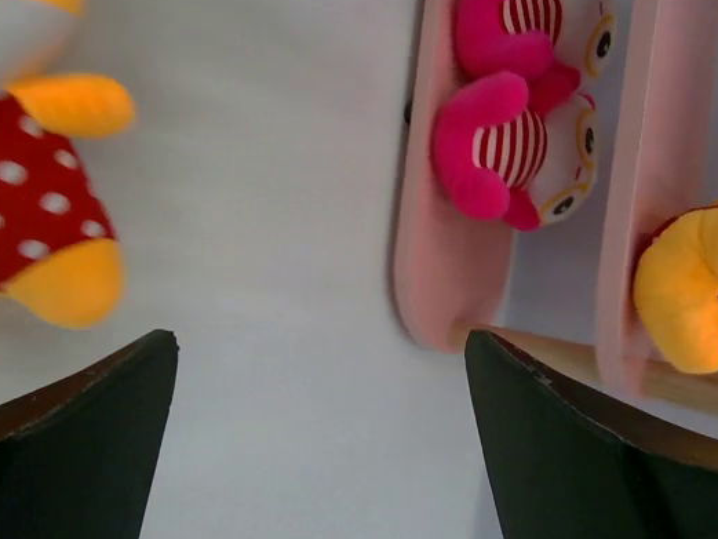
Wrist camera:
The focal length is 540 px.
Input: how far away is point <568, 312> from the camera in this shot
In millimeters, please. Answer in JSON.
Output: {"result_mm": 638}
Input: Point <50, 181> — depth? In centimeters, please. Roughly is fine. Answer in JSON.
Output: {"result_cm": 20}
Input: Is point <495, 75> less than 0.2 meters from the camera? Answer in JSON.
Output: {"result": false}
